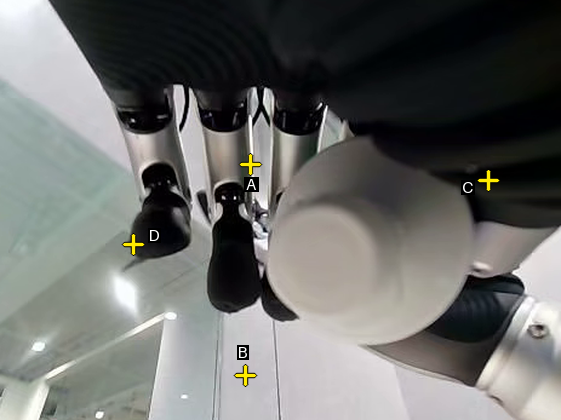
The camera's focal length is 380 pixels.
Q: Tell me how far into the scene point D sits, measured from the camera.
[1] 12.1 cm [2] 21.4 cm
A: 1
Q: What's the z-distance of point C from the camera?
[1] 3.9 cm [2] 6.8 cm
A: 2
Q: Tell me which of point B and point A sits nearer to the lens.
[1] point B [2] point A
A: 2
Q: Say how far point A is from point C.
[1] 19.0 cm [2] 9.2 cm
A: 2
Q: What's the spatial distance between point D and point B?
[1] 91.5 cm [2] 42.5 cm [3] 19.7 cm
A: 1
